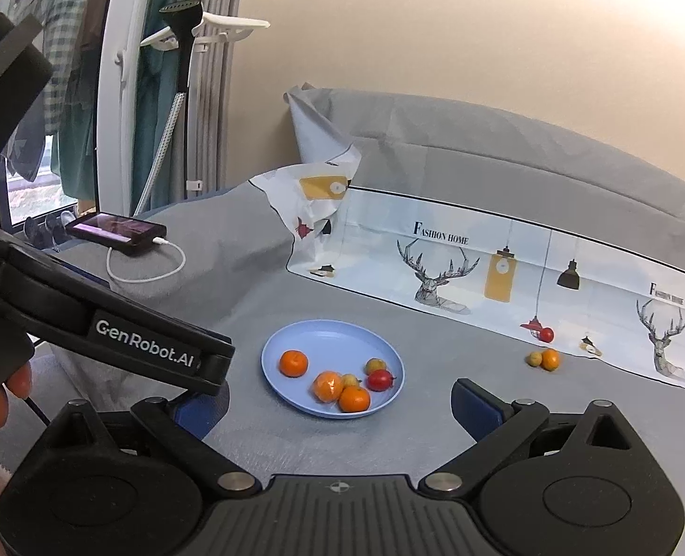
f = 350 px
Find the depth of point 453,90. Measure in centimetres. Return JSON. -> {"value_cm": 79.4}
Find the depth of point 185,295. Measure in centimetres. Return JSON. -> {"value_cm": 44.6}
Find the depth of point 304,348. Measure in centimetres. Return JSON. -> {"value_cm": 50.3}
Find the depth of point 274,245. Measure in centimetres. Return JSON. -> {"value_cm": 63.5}
